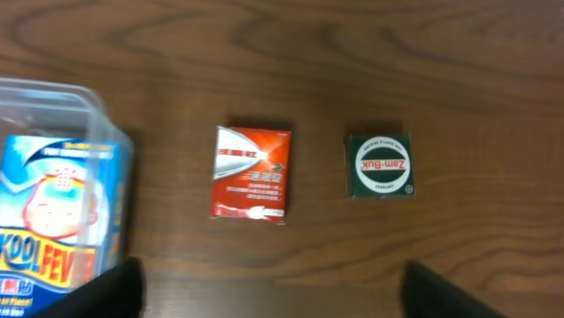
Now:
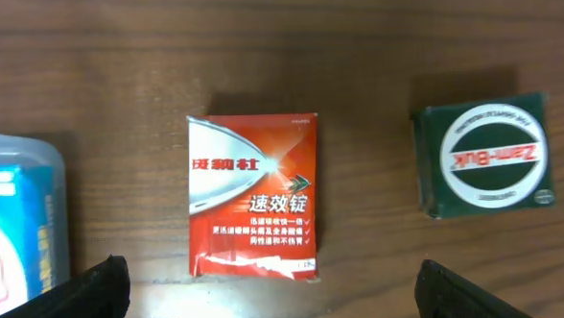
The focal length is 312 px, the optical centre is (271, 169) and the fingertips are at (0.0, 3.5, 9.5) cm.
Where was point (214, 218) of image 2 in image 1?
[228, 182]
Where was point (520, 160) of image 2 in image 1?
[396, 168]
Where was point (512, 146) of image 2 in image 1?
[392, 160]
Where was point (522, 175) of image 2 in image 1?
[397, 176]
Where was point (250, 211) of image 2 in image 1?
[249, 180]
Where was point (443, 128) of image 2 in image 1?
[357, 146]
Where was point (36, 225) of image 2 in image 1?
[118, 181]
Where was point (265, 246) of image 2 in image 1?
[256, 200]
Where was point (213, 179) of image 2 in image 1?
[230, 160]
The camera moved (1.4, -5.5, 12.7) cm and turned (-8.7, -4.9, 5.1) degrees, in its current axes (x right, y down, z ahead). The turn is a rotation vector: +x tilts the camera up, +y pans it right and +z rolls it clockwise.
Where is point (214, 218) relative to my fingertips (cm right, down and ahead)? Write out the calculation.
In image 1: (228, 182)
Lens distortion: small
With the camera's turn undone = (228, 182) rotated by (8.7, 4.9, -5.1) degrees = (254, 137)
Parallax in y = 137 - 218 = -81 px
Pixels from centre = 137 - 169 = -32 px
Depth = (focal length * move down - pixels from centre * move ahead) / parallax = (312 * (-5.5) - (-32) * 12.7) / (-81) = (-1716 - (-406.4)) / (-81) = -1309.6 / (-81) = 16.2 cm
Right of the camera = (x - centre x) * depth / focal length = (214 - 271) * 16.2 / 312 = -3.0 cm
Down from the camera = (y - centre y) * depth / focal length = (218 - 169) * 16.2 / 312 = 2.5 cm
Offset = (right, down, depth) - fingertips = (-3.0, 2.5, 16.2) - (0.0, 3.5, 9.5) = (-3.0, -1.0, 6.7) cm
Between the fingers? no
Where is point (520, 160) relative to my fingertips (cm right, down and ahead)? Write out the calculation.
In image 1: (396, 168)
Lens distortion: small
With the camera's turn undone = (396, 168) rotated by (8.7, 4.9, -5.1) degrees = (428, 106)
Parallax in x = 428 - 520 = -92 px
Pixels from centre = 428 - 271 = 157 px
Depth = (focal length * move right - pixels from centre * move ahead) / parallax = (312 * 1.4 - 157 * 12.7) / (-92) = (436.8 - 1993.9) / (-92) = -1557.1 / (-92) = 16.9 cm
Right of the camera: about 13.7 cm
Down from the camera: about -0.5 cm
Offset = (right, down, depth) - fingertips = (13.7, -0.5, 16.9) - (0.0, 3.5, 9.5) = (13.7, -4.0, 7.4) cm
Between the fingers? no
